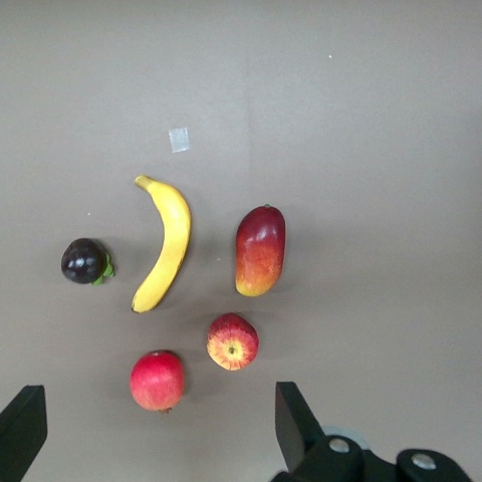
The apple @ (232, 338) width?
3 inches.
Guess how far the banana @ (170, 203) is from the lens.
20 inches.
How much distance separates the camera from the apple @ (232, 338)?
20 inches.
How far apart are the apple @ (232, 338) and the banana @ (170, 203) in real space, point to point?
8 inches.
